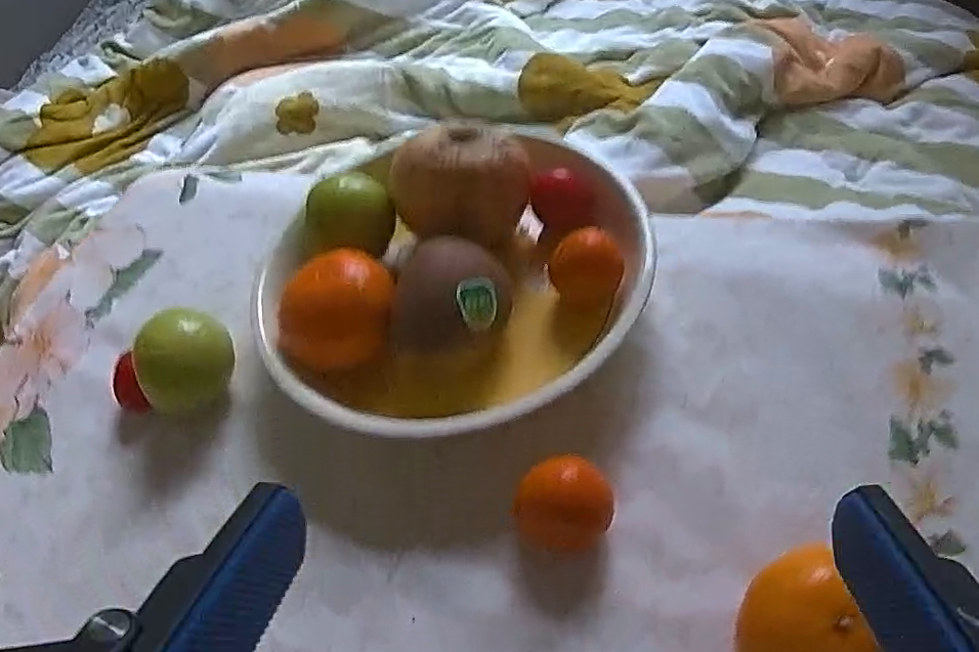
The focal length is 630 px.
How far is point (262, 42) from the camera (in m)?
0.832
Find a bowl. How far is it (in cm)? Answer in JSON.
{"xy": [623, 217], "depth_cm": 31.4}
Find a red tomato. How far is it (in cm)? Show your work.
Position in the image: (560, 199)
Edge pixels: (533, 208), (592, 190)
Size in the image = sqrt((592 - 533)^2 + (208 - 190)^2) = 62 px
Actual size: about 3.3 cm
Depth = focal length * actual size / size in the image = 630 * 3.3 / 62 = 33.5 cm
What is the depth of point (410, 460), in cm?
26.7
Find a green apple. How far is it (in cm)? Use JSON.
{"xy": [184, 350], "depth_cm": 26.0}
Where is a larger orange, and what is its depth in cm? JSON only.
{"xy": [805, 646], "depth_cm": 16.7}
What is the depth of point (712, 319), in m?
0.303
